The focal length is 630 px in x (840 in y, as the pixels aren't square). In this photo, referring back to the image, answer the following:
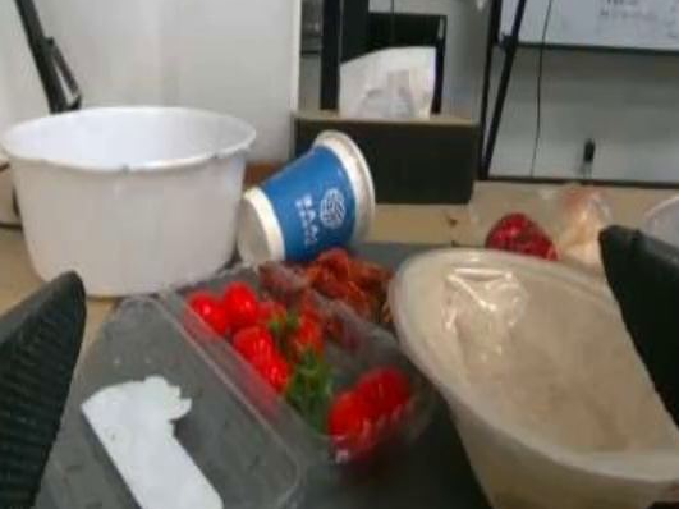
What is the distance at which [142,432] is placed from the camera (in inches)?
13.39

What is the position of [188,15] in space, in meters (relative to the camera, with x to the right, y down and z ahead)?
(-0.186, -0.221, 0.752)

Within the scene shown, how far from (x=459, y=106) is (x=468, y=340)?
2.548 m

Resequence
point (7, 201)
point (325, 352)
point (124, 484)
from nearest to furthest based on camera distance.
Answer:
point (124, 484) → point (325, 352) → point (7, 201)

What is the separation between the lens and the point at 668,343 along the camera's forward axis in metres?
0.103

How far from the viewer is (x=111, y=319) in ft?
1.386

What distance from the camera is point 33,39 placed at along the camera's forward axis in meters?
0.671

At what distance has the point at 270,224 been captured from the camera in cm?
52.6

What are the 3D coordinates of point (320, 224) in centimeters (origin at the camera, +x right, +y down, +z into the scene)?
(-1.7, -2.0, 55.0)

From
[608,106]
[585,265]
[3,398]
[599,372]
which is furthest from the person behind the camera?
[608,106]

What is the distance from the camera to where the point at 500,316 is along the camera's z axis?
403 mm

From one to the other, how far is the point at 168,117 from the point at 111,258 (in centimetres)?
20.1

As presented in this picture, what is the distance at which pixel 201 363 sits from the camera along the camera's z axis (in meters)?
0.371

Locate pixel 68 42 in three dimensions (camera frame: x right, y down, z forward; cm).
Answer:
(-35.7, -20.9, 78.9)

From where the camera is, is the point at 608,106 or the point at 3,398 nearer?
the point at 3,398

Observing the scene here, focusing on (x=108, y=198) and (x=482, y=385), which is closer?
(x=482, y=385)

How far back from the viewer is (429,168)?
760 mm

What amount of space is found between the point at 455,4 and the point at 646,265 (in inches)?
108.64

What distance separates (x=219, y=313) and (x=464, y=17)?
2.516 meters

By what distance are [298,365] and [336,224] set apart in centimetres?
18.9

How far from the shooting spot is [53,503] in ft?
0.965

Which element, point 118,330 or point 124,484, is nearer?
point 124,484

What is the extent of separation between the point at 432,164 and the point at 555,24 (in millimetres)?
2131
